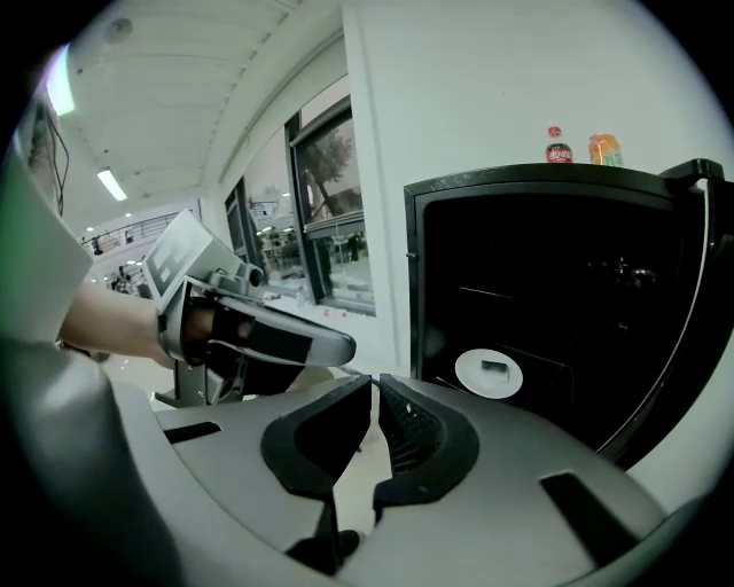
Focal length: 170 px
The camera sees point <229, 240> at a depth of 2.552 meters.
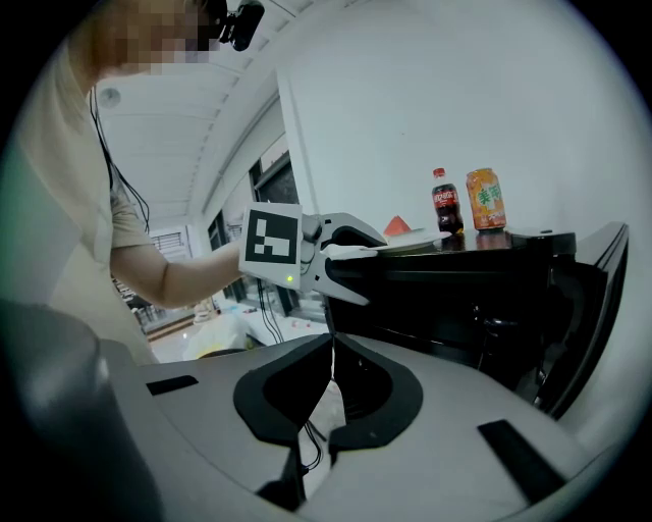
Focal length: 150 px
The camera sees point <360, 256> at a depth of 0.243 meters.
